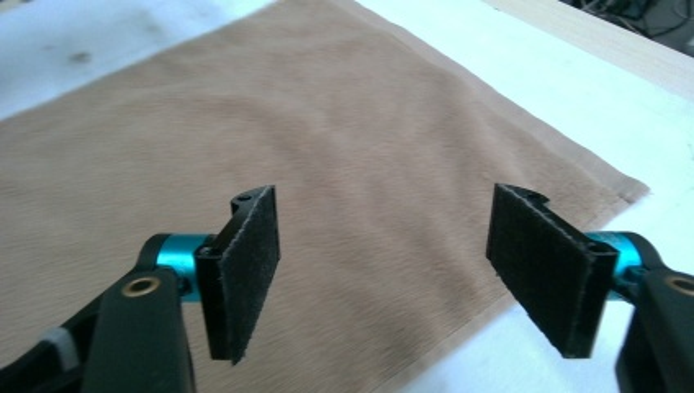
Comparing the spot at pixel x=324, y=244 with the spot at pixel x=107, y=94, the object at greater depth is the spot at pixel x=107, y=94.
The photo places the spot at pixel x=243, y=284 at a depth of 8 cm.
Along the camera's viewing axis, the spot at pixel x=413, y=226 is 20 cm out.
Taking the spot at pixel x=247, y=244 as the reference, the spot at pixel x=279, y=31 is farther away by 25 cm.
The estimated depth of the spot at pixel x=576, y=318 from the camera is 7 cm.
